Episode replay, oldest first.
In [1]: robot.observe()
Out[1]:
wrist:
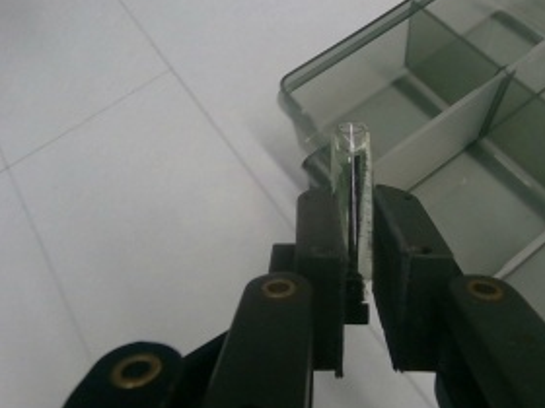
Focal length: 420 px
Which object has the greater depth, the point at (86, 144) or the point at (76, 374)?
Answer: The point at (86, 144)
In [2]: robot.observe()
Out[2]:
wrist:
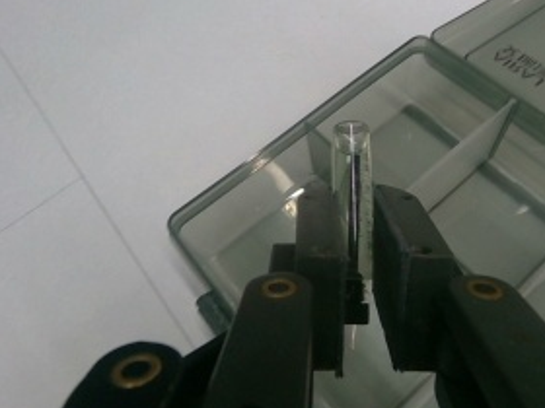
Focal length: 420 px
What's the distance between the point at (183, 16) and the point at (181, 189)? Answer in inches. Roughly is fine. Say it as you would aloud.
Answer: Five inches
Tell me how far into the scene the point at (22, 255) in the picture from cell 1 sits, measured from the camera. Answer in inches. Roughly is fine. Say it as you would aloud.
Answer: Eight inches
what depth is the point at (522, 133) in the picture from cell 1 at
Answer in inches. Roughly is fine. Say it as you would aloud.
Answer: Six inches
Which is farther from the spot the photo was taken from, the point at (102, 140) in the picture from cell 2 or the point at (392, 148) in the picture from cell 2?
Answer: The point at (102, 140) in the picture from cell 2
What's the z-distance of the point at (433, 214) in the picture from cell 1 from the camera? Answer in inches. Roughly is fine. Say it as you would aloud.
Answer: Six inches
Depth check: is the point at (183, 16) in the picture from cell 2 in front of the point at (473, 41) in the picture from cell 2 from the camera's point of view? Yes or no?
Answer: No
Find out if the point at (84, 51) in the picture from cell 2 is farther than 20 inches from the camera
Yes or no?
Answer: No
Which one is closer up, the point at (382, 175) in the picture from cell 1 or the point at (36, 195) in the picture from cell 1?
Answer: The point at (382, 175) in the picture from cell 1
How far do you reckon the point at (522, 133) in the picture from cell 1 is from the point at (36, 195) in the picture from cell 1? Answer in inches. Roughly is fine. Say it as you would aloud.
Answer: Eight inches
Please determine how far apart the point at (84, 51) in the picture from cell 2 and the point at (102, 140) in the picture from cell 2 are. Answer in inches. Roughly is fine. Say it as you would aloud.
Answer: Three inches
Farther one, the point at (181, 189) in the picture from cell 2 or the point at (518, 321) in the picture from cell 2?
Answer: The point at (181, 189) in the picture from cell 2
